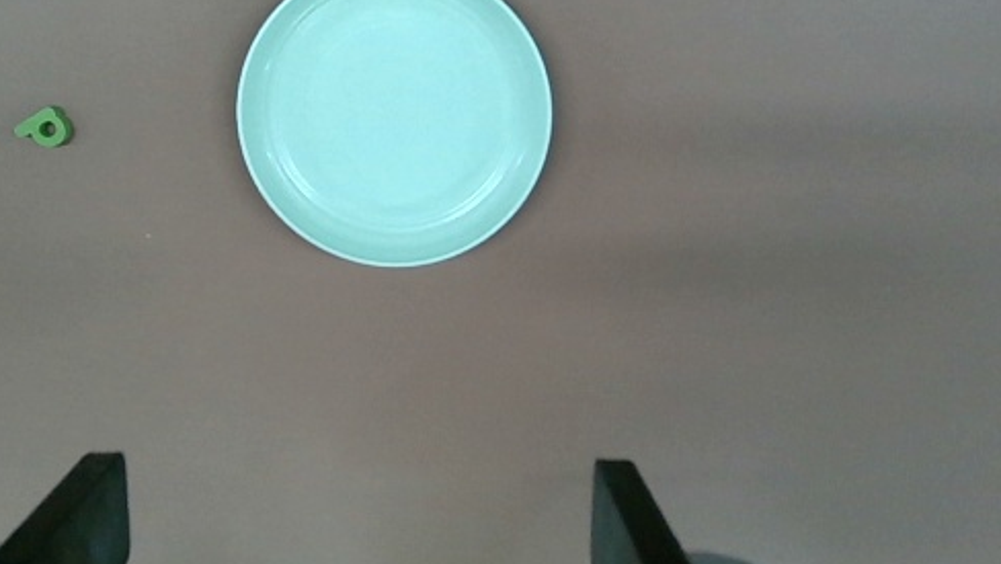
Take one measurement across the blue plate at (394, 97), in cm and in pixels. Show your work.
Real span ≈ 19.7 cm
Edges: (238, 112), (550, 112)
Apparent span = 550 − 238 = 312 px
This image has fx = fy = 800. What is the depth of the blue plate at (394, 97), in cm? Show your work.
Distance from the camera = focal length × real span / apparent span = 800 × 19.7 / 312 = 50.5 cm
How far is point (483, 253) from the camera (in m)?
0.549
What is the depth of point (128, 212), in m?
0.547
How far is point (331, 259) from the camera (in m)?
0.553
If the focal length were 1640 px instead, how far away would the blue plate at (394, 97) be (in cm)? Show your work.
Distance from the camera = focal length × real span / apparent span = 1640 × 19.7 / 312 = 103.6 cm
